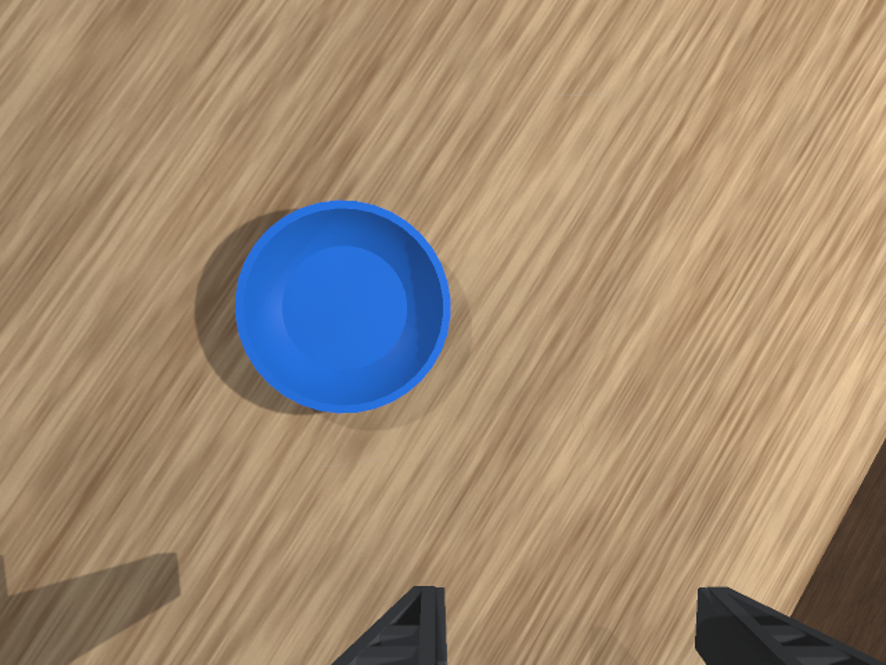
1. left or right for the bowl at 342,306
left
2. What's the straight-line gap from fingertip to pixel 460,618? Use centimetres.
14 centimetres
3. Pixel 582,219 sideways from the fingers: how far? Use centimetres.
right by 4 centimetres
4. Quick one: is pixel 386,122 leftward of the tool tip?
yes
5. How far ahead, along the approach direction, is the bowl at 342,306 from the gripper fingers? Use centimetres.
11 centimetres
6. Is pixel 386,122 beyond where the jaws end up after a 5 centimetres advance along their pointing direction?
yes
